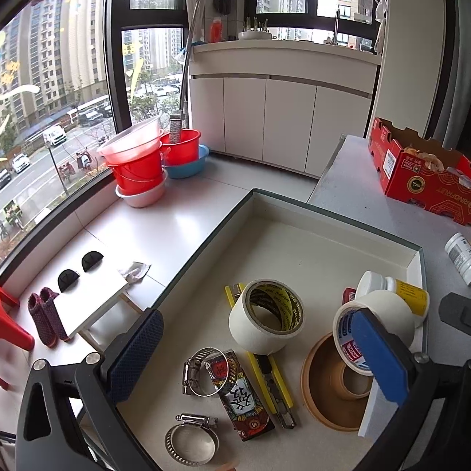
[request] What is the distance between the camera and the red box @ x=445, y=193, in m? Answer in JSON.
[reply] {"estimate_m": 0.277}
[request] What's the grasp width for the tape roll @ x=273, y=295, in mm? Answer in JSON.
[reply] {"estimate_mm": 43}
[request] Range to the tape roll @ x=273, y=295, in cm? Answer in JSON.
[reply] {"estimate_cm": 16.6}
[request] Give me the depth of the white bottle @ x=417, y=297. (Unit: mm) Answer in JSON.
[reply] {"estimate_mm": 141}
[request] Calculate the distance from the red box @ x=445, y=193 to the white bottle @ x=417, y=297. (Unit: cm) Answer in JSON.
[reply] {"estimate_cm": 27.4}
